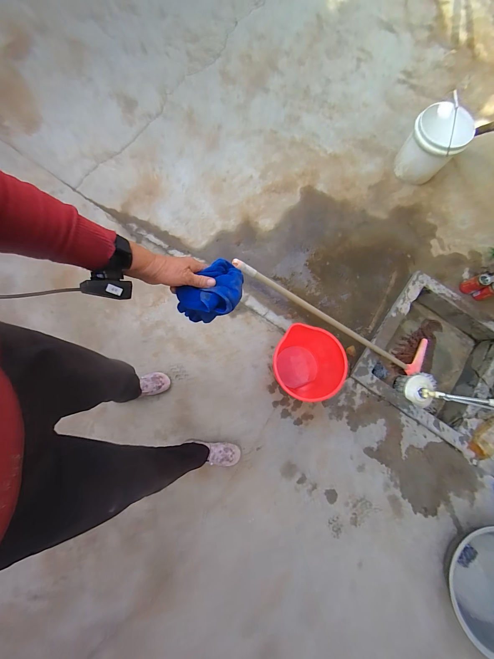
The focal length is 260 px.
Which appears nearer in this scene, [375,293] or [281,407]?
[281,407]

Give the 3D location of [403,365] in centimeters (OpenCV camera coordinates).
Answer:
(75.6, 17.2, 126.9)

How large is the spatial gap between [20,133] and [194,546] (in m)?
2.225

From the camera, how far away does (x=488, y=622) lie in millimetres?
961

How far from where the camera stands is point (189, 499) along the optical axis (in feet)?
3.559

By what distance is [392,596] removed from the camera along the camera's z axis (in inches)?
40.63

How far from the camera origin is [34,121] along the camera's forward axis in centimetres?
143.3

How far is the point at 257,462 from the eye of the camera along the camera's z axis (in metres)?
1.116

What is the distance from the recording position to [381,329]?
122.8cm

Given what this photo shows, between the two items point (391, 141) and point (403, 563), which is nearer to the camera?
point (403, 563)

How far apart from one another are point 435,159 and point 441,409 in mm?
1167

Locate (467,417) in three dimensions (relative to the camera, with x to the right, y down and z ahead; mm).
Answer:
(957, 384, 1143)

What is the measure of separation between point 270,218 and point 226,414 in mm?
1002

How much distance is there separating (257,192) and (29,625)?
2.060 m

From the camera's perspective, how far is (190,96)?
1.500 m

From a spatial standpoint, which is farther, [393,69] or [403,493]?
[393,69]

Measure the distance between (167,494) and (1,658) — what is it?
76.5 centimetres

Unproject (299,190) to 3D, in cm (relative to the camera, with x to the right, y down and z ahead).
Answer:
(28.0, -74.0, 140.7)

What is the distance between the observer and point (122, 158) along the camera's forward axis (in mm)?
1449

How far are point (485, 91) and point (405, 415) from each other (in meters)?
1.882

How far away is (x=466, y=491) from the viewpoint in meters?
1.071
